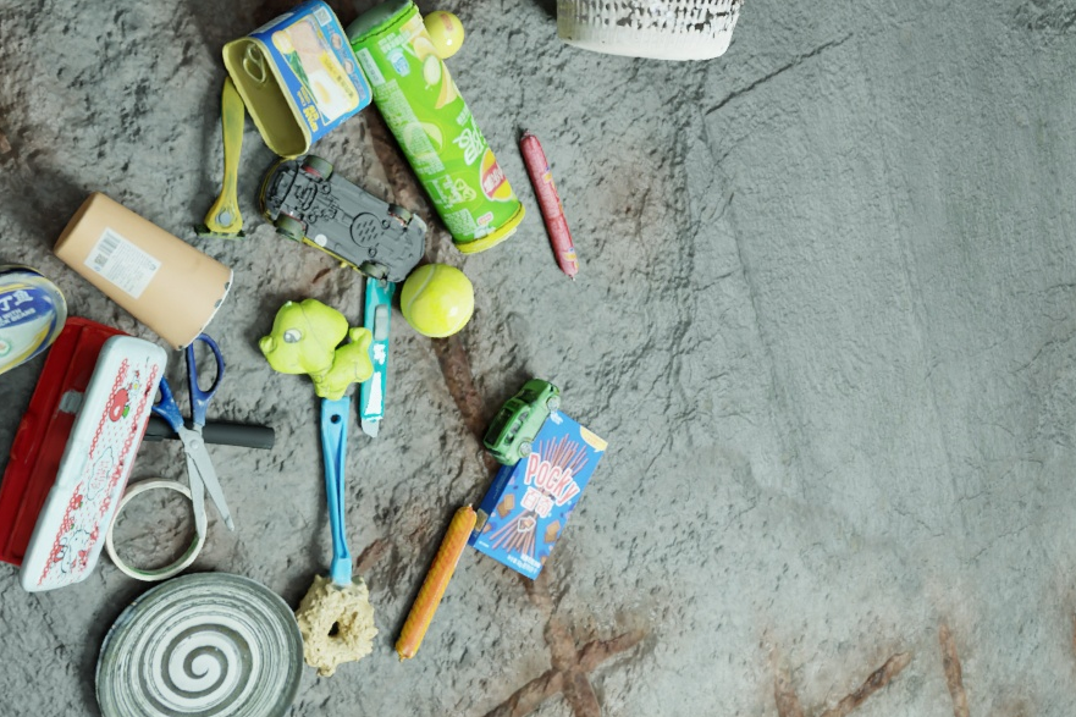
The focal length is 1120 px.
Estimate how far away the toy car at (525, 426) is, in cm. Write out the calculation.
Opposite edges: (547, 381), (495, 459)
True size parallel to the image plane ≈ 8.9 cm
Size in pixels = √((547 - 495)² + (459 - 381)²) = 94 px
Depth = focal length × true size / size in pixels = 1120 × 8.9 / 94 = 106.0 cm
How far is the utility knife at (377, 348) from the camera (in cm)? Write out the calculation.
Opposite edges: (381, 279), (367, 435)
True size parallel to the image plane ≈ 14.0 cm
Size in pixels = √((381 - 367)² + (435 - 279)²) = 157 px
Depth = focal length × true size / size in pixels = 1120 × 14.0 / 157 = 99.9 cm
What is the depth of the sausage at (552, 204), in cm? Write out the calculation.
Opposite edges: (526, 130), (573, 275)
True size parallel to the image plane ≈ 14.5 cm
Size in pixels = √((573 - 526)² + (275 - 130)²) = 152 px
Depth = focal length × true size / size in pixels = 1120 × 14.5 / 152 = 106.8 cm
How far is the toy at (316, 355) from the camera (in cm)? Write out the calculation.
Opposite edges: (273, 321), (369, 378)
True size parallel to the image plane ≈ 9.7 cm
Size in pixels = √((369 - 273)² + (378 - 321)²) = 112 px
Depth = focal length × true size / size in pixels = 1120 × 9.7 / 112 = 97.0 cm
